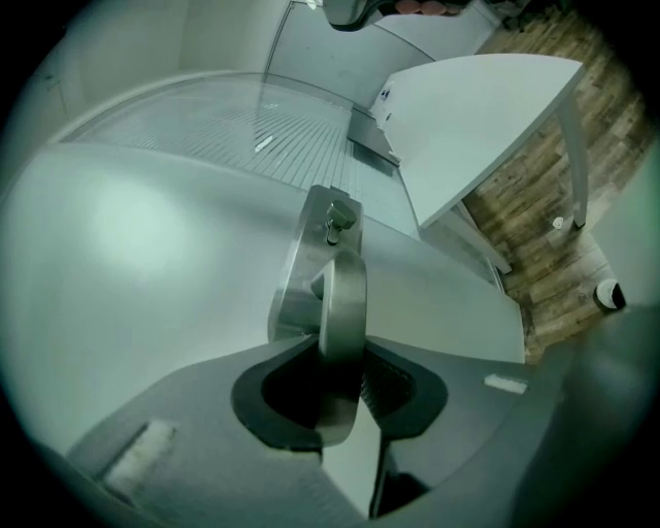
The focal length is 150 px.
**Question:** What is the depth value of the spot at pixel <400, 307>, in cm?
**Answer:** 28.4

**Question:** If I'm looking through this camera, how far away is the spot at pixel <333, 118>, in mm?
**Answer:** 731

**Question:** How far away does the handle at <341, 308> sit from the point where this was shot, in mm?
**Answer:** 97

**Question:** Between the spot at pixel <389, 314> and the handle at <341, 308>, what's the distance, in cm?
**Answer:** 20.9

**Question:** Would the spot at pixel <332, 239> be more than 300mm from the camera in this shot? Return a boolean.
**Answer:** false

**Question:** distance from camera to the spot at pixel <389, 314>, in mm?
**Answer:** 268

